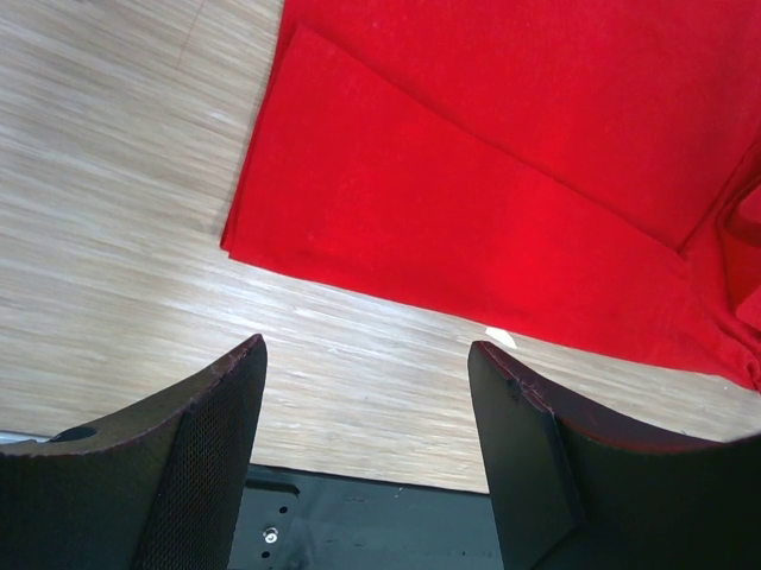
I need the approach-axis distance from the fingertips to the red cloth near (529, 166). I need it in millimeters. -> Approximately 199 mm.
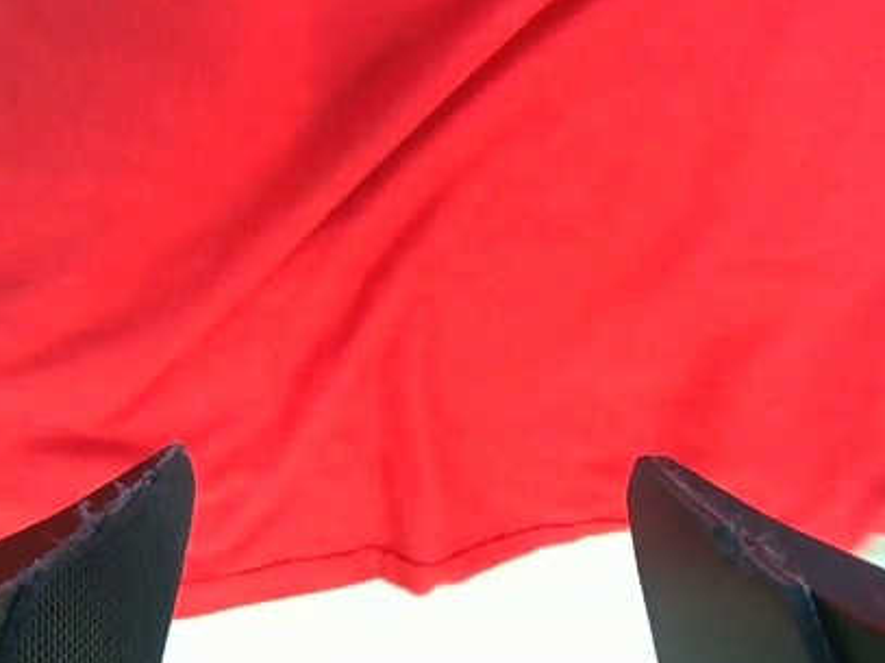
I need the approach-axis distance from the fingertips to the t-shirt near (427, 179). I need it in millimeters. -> Approximately 132 mm.
